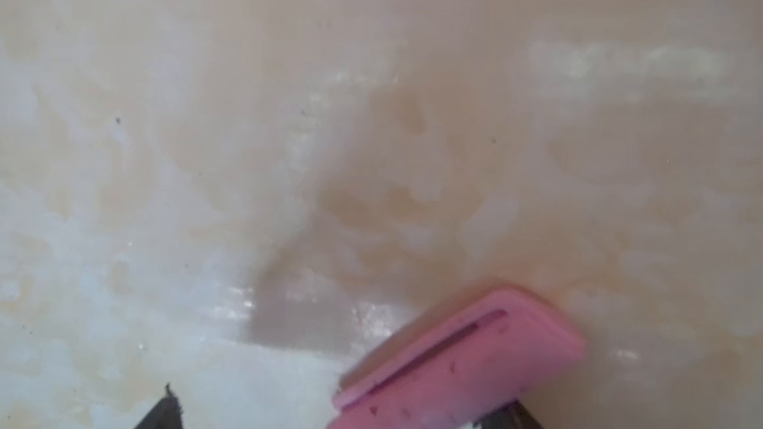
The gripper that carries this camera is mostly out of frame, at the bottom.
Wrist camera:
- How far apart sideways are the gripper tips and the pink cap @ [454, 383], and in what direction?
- Right 2.5 cm.
